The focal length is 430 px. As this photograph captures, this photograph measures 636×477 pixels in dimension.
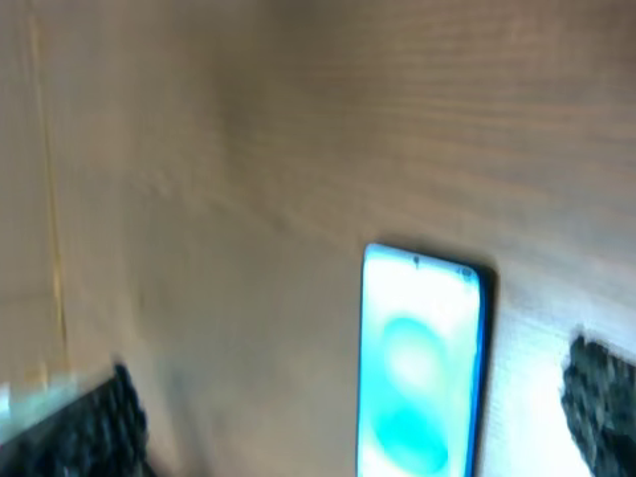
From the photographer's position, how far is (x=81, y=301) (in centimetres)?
75.1

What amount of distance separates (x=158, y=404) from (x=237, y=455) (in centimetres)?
18.7

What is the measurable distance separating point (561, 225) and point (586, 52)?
67mm

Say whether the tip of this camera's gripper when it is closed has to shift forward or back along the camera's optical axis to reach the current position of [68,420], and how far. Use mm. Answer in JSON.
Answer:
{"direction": "back", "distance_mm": 19}

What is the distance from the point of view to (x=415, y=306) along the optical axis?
221 millimetres

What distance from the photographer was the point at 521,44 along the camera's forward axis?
0.565 feet

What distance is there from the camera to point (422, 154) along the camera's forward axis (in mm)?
215

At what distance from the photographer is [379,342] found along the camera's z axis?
245 mm

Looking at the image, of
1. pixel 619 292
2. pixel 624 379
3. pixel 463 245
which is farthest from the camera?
pixel 463 245

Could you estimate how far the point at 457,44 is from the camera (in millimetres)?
193

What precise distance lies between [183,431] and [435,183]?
0.44m

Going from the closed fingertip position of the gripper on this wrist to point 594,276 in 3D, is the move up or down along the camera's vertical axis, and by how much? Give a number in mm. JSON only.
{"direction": "up", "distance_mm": 19}

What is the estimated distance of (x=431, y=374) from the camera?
220 mm

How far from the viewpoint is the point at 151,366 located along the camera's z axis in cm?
54.3

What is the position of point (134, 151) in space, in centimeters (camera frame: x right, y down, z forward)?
(-20.5, -9.8, 49.1)

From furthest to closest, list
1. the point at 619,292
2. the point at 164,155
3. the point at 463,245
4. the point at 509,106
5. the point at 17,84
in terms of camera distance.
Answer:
the point at 17,84, the point at 164,155, the point at 463,245, the point at 509,106, the point at 619,292

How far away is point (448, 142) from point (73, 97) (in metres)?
0.62

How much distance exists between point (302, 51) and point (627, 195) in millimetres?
198

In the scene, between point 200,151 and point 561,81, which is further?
point 200,151

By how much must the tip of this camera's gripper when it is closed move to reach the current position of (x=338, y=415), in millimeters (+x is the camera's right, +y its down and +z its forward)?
(10, 85, 196)

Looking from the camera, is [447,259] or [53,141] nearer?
[447,259]

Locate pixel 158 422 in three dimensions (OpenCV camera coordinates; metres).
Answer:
(-0.202, 0.233, 0.555)

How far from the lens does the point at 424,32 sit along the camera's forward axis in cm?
20.5

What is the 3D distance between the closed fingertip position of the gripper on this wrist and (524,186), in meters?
0.13

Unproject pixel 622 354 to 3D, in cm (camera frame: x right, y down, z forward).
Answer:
(11.8, 4.5, 16.0)

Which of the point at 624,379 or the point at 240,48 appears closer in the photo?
the point at 624,379

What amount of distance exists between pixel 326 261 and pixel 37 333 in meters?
0.82
